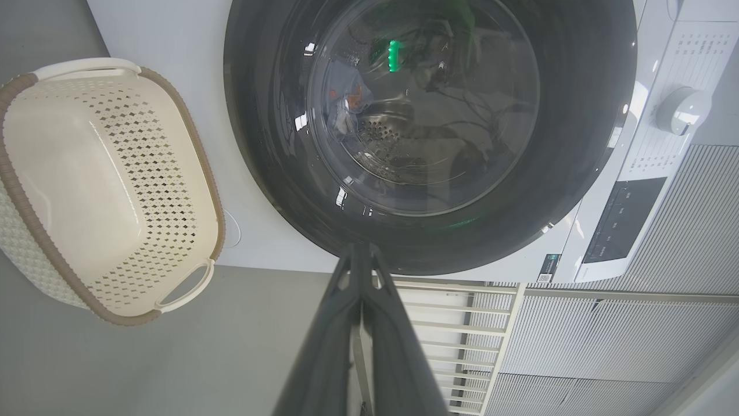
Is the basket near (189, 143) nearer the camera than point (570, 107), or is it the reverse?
Point (570, 107).

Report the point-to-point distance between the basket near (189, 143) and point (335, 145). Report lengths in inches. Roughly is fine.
Roughly 8 in.

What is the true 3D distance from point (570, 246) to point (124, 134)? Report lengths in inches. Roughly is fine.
Roughly 26 in.

